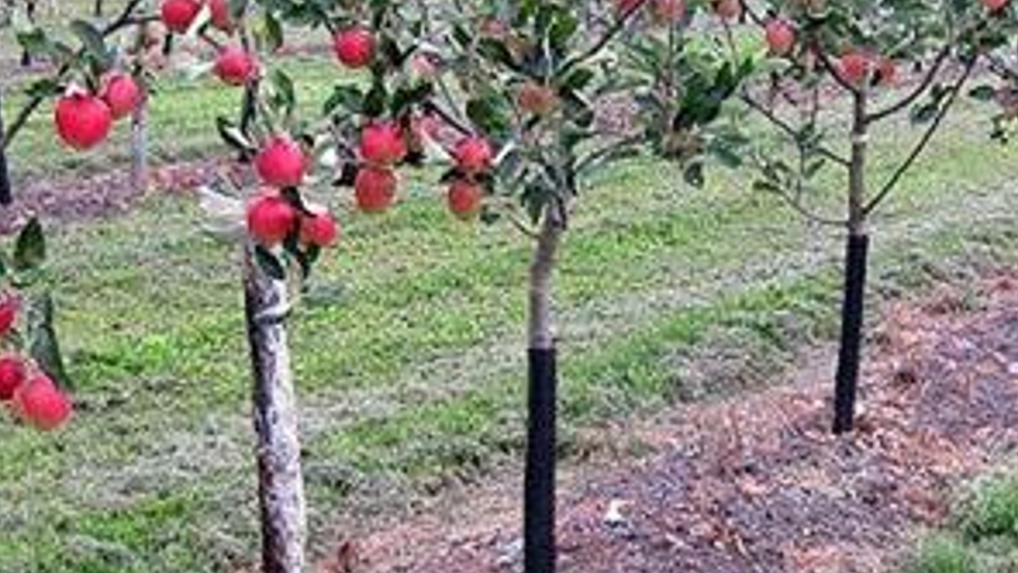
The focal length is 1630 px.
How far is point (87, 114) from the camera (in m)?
3.426
